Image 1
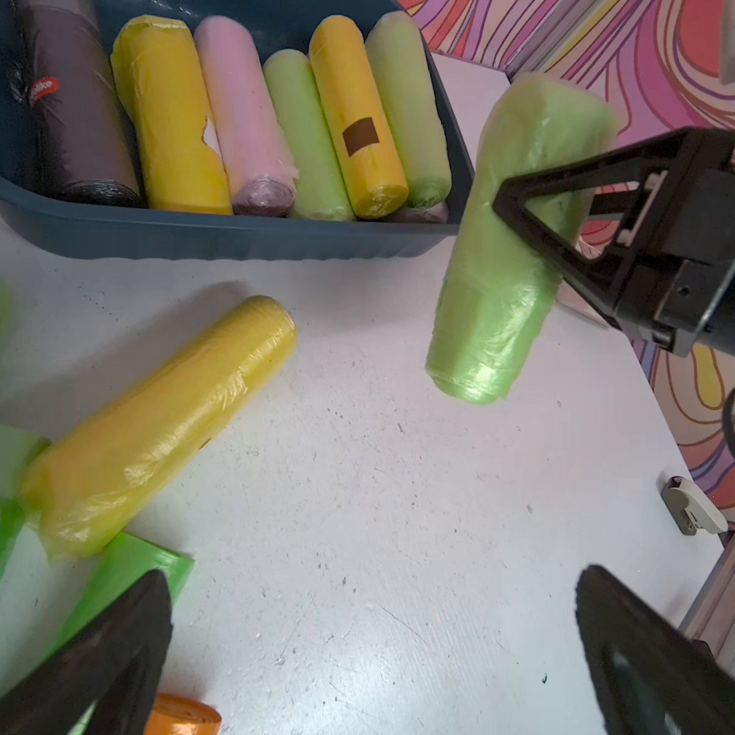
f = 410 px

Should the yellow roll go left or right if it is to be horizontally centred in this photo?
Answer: right
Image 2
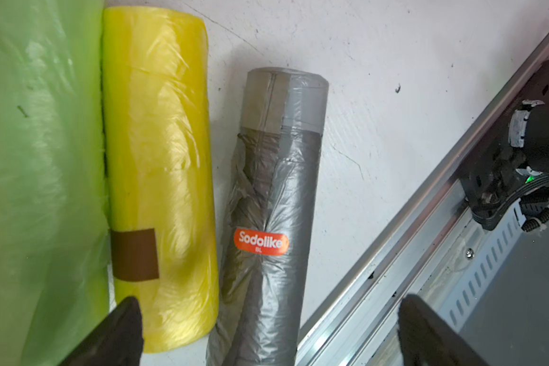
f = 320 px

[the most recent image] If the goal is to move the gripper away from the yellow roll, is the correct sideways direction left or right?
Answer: right
